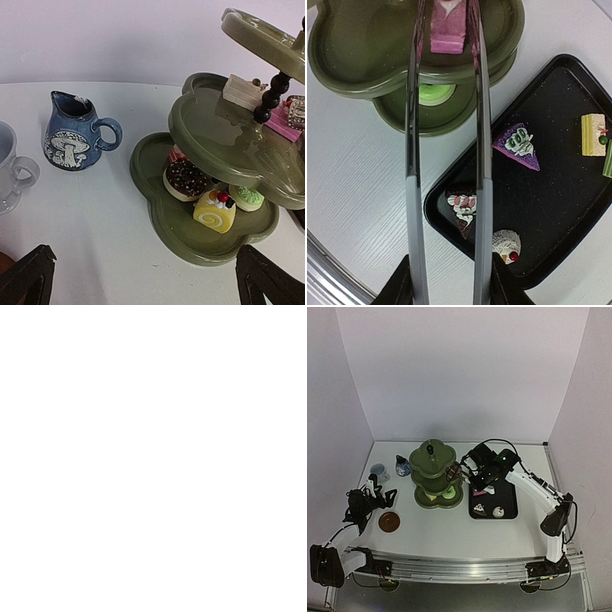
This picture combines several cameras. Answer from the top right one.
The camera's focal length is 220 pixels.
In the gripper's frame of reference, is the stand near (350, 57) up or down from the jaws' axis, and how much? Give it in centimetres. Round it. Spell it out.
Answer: Up: nine centimetres
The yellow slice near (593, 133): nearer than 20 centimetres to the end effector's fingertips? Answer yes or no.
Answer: No
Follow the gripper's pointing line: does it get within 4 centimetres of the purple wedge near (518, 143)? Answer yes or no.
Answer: No
